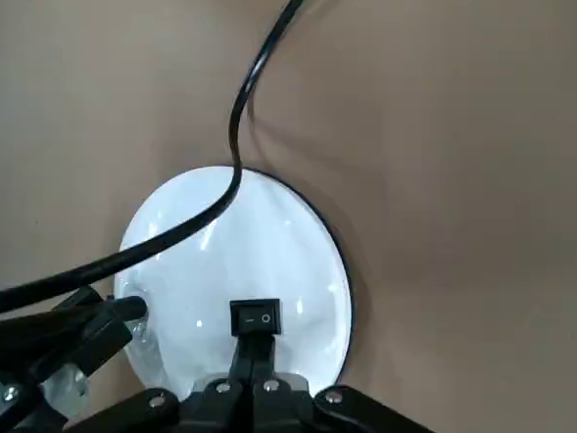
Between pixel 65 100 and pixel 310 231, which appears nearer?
pixel 310 231

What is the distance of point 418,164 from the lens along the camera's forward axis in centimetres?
17.2

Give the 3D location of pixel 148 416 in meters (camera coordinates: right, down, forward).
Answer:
(-0.036, 0.051, 0.095)

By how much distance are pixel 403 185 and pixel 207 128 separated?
111 millimetres

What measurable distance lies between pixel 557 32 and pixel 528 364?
0.443 ft

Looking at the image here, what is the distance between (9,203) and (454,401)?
0.311m

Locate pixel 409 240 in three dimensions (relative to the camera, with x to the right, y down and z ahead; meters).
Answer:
(0.055, 0.011, 0.173)

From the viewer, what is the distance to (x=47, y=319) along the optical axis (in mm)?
156

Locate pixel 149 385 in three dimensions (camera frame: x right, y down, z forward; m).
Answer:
(-0.078, 0.095, 0.208)

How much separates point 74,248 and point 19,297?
5.90 inches

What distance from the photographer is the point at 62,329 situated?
15.8 centimetres

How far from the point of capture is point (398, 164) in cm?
17.5

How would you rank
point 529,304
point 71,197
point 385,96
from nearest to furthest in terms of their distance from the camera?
point 529,304, point 385,96, point 71,197

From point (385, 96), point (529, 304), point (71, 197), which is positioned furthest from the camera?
point (71, 197)

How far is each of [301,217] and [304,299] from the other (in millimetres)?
38

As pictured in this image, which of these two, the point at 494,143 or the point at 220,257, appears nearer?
the point at 494,143

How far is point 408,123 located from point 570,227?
0.254 ft

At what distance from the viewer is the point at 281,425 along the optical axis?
0.084 m

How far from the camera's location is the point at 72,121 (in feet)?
0.819

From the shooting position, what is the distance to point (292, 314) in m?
0.179

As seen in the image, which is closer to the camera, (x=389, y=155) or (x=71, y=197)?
(x=389, y=155)

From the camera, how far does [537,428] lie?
155 mm

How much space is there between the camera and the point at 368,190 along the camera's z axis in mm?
180
